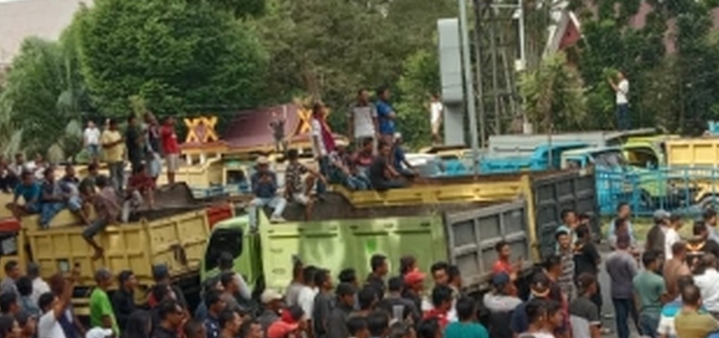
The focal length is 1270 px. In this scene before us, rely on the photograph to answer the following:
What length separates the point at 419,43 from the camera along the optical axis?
51729mm

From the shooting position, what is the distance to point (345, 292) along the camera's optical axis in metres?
10.9

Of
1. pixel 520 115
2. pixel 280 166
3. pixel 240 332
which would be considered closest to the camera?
pixel 240 332

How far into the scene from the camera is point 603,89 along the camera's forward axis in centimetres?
3972

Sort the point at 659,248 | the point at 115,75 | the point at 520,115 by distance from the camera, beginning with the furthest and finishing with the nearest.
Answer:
the point at 115,75 → the point at 520,115 → the point at 659,248

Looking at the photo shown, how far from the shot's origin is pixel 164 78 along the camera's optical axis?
47901 millimetres

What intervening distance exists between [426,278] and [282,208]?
3.01 metres

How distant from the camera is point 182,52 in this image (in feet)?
156

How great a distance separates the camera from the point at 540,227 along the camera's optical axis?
50.3 feet

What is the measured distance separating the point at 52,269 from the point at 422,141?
32520 mm

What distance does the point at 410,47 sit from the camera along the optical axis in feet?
169

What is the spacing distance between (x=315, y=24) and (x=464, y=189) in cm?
3498

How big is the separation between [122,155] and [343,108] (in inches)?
1191

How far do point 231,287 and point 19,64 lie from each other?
134 feet

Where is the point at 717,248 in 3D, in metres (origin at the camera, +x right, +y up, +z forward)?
(3.64, -0.80, 12.69)

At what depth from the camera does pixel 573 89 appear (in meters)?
37.0

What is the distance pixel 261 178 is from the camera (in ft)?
56.1

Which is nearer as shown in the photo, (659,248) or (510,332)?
(510,332)

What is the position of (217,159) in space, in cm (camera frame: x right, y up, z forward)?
(-339, 22, 3083)

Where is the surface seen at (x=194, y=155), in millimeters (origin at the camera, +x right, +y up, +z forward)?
(-4755, 399, 37221)

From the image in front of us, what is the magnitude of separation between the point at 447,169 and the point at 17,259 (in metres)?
10.3
